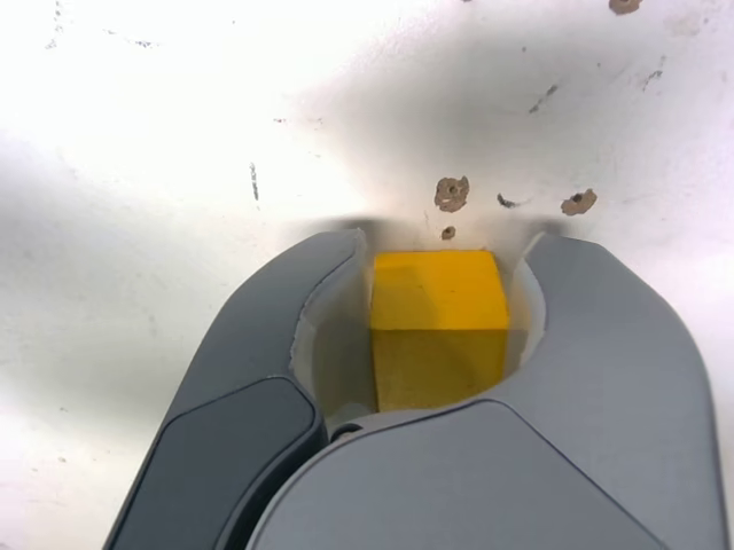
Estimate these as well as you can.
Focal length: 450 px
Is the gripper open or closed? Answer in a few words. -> Partly open, around an object.
distance from camera to point x=594, y=122? -> About 12.4 centimetres
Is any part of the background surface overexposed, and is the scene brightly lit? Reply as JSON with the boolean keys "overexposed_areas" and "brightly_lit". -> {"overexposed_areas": true, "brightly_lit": true}
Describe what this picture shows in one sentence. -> A grey gripper has its two fingers on either side of a yellow block, above a white surface with chips and dark scuff marks.
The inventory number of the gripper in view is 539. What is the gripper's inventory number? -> The gripper's inventory number is 539.
